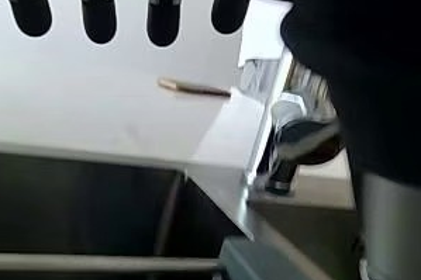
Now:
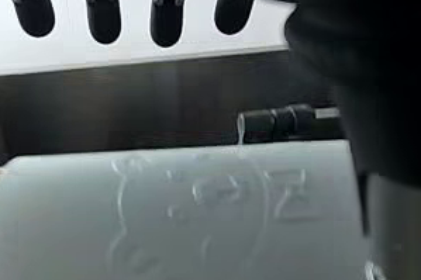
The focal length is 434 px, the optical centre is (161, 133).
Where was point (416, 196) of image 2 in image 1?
on the gripper
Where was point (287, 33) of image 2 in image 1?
on the gripper
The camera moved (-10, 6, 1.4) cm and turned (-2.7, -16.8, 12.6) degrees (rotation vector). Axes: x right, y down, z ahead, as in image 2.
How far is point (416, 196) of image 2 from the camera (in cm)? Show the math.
Same point in image 1: it moves with the camera, so can't triangulate
Estimated depth ~ 6.2 cm
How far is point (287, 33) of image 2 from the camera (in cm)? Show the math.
Same point in image 1: it moves with the camera, so can't triangulate
Estimated depth ~ 6.3 cm
